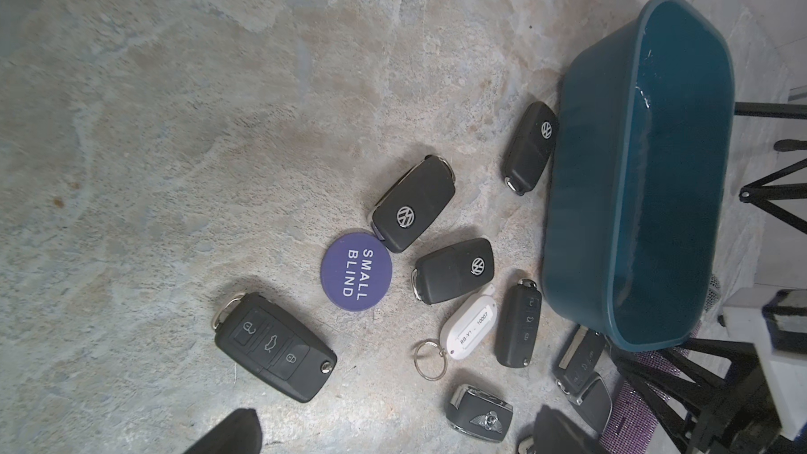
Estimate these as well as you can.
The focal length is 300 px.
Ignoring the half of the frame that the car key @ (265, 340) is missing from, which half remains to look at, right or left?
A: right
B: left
B: left
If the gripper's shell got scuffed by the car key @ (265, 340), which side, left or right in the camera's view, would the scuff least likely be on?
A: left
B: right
B: right
